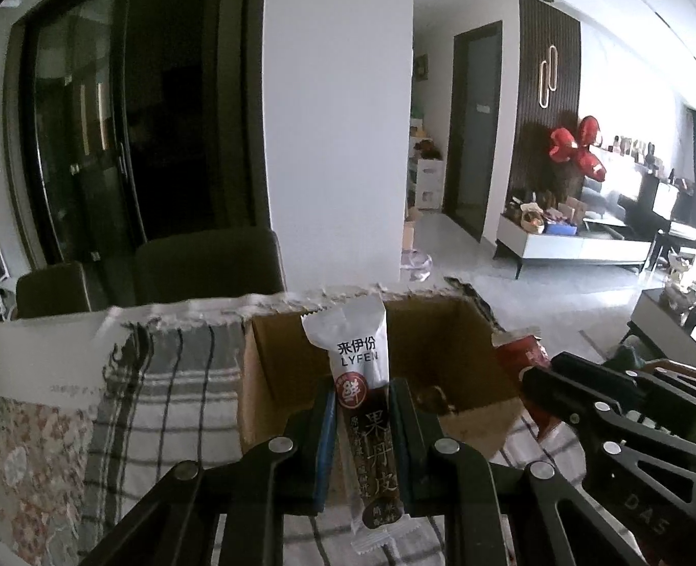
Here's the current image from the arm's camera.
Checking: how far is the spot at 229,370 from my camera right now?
About 43.7 cm
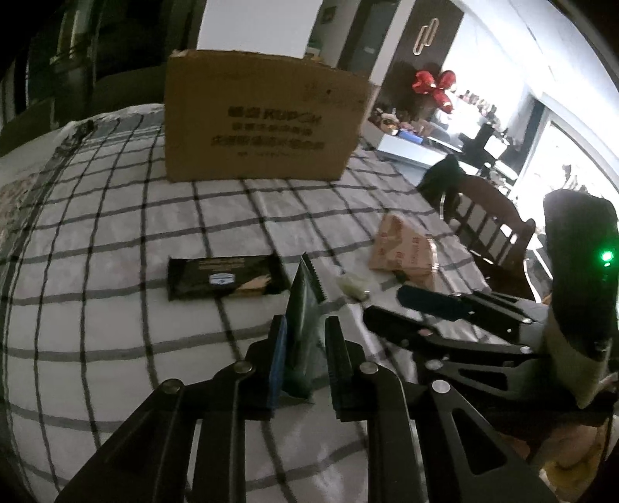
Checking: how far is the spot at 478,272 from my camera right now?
About 27.4 cm
